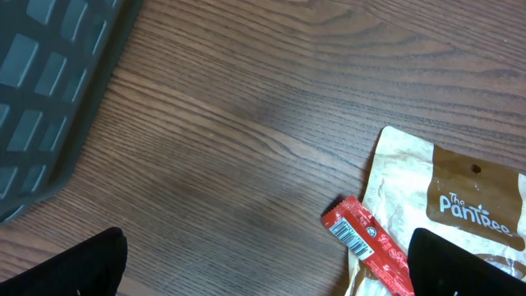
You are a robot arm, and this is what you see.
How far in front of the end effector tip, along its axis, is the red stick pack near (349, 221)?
90 millimeters
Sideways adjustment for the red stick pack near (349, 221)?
67 millimeters to the right
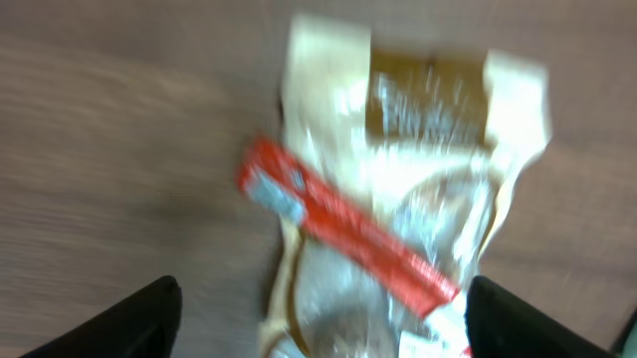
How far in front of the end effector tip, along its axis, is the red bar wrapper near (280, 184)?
90 millimeters
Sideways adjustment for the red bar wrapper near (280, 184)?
21 millimeters to the left
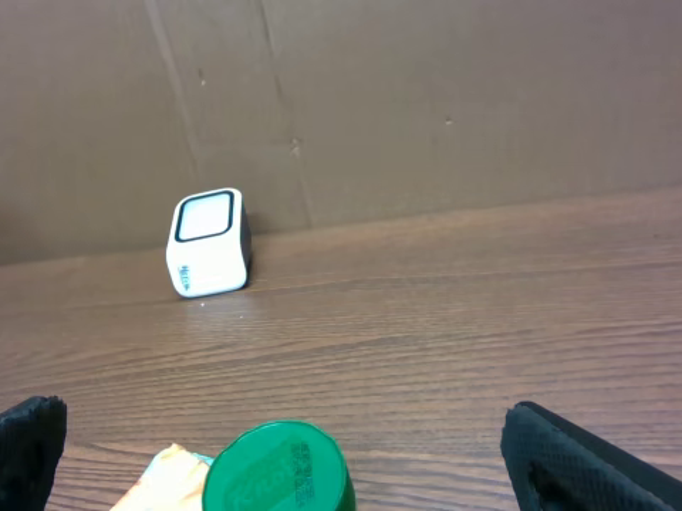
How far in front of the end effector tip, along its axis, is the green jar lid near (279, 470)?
74 millimeters
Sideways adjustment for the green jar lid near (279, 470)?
3 millimeters to the left
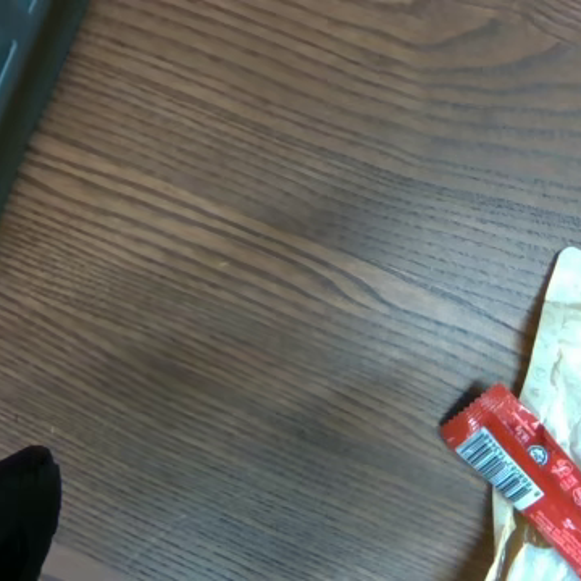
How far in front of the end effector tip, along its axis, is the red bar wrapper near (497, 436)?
90 millimeters
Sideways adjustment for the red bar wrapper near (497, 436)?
67 millimeters to the right
